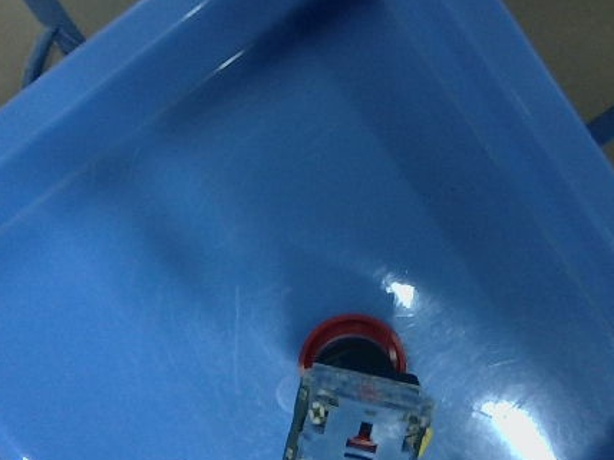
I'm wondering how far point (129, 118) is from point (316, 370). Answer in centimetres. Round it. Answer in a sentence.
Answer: A string stretched from point (316, 370) to point (129, 118) would measure 10 centimetres.
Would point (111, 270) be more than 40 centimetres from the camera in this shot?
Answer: nope
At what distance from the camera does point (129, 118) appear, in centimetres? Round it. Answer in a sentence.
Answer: The z-distance from the camera to point (129, 118) is 22 centimetres.
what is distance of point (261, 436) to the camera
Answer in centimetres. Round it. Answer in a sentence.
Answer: In camera coordinates, point (261, 436) has a depth of 24 centimetres.
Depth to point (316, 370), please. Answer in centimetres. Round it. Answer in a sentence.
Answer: In this image, the depth of point (316, 370) is roughly 22 centimetres.
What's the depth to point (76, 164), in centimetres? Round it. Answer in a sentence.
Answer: The camera's distance to point (76, 164) comes out to 23 centimetres.
